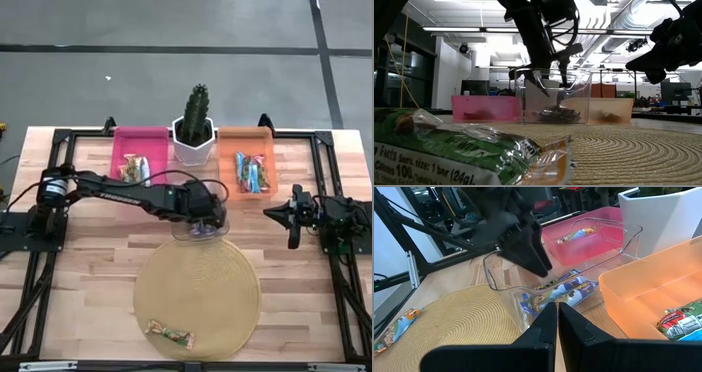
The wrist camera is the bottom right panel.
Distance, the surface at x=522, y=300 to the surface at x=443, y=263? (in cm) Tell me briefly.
Somewhere around 58.8 centimetres.
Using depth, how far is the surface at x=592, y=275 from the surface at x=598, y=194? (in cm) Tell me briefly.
Best guess: 316.8 centimetres.
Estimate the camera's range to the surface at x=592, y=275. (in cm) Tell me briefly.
It's roughly 37.3 centimetres from the lens.
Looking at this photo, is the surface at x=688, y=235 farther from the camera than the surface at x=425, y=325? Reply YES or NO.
NO
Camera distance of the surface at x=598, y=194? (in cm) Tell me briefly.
298.0 centimetres or so.
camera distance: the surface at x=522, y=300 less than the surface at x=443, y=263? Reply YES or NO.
YES
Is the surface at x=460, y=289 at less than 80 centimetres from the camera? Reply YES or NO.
YES
